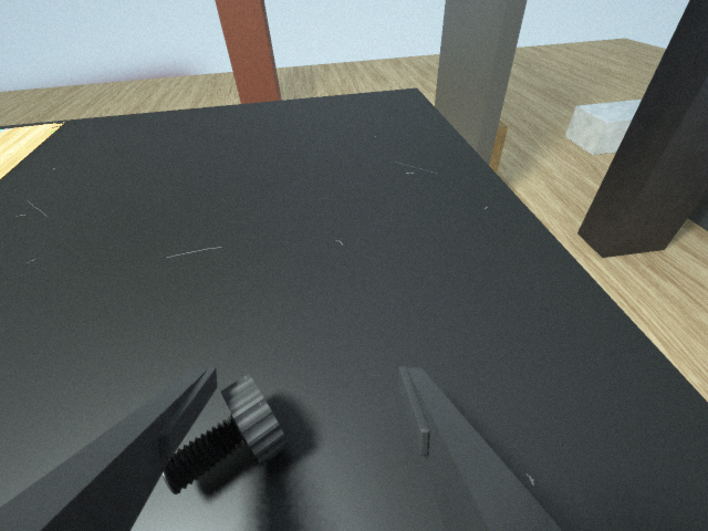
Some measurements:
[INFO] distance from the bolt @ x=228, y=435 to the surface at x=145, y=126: 39.1 cm.
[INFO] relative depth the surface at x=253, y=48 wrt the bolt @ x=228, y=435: 190.8 cm.
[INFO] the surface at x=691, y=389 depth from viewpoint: 13.7 cm.
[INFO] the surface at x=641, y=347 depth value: 15.2 cm.
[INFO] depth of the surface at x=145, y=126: 38.5 cm.
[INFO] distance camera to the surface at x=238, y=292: 18.9 cm.
